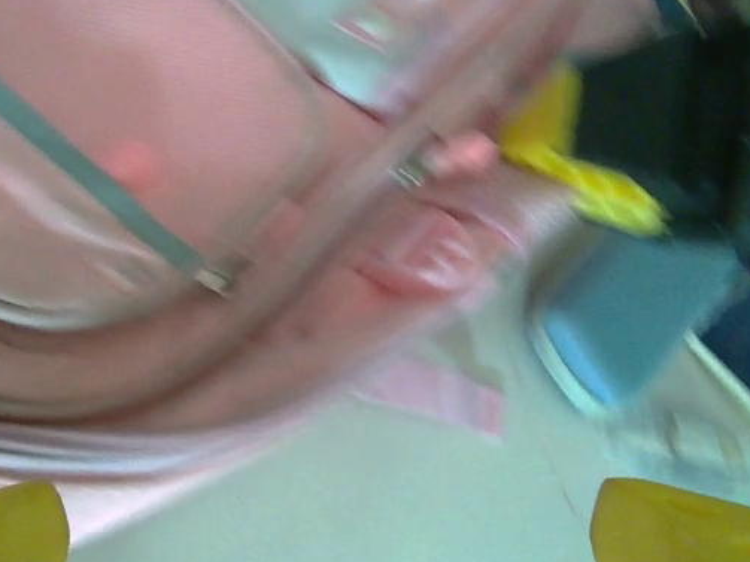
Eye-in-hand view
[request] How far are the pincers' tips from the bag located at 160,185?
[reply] 137 mm
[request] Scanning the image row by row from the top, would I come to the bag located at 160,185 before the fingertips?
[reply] yes
